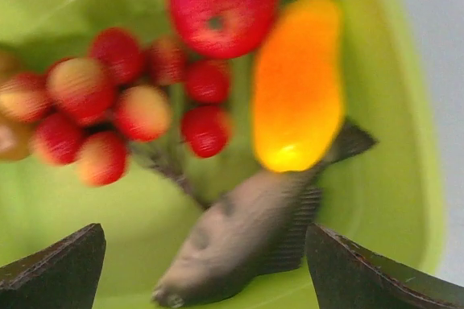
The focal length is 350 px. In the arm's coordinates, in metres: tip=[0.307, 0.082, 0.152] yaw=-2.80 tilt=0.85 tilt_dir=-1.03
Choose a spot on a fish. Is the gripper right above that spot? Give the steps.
Fish: pixel (240, 238)
Going straight down, the gripper lands at: (238, 207)
Error right in the image ≈ 0.002 m
Error up in the image ≈ -0.022 m
Image right, in the arm's axes = (cos(yaw), sin(yaw)) = (cos(-2.80), sin(-2.80)) = (-0.942, -0.335)
Image up, in the arm's axes = (-sin(yaw), cos(yaw)) = (0.335, -0.942)
Move = error right × image right + error up × image up = 0.002 × (-0.942, -0.335) + (-0.022) × (0.335, -0.942) = (-0.009, 0.020) m
New position = tip + move = (0.307, 0.082) + (-0.009, 0.020) = (0.298, 0.102) m
Length of the move = √((-0.009)² + 0.020²) = 0.022 m
Lined up (within 0.02 m)? 0.022 ≥ 0.02, so no
